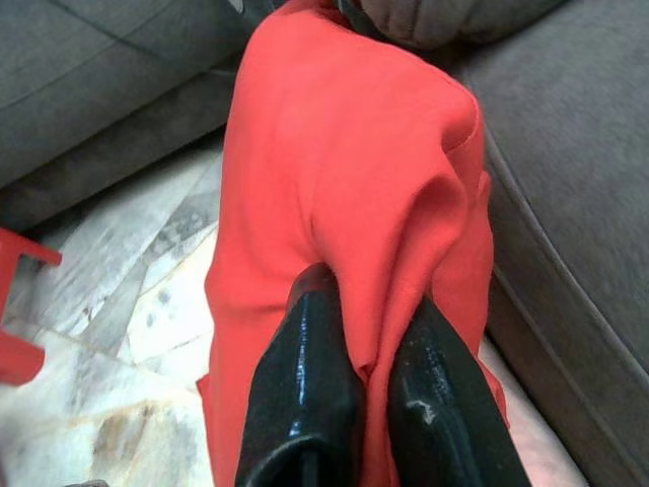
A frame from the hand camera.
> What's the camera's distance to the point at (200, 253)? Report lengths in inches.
32.1 in.
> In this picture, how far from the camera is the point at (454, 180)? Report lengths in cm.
7.2 cm.
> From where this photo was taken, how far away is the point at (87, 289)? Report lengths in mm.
879 mm.
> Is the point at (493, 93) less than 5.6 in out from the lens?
Nope.
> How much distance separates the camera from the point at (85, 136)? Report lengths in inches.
31.8 in.
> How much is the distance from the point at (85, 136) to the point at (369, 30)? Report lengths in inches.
29.9 in.
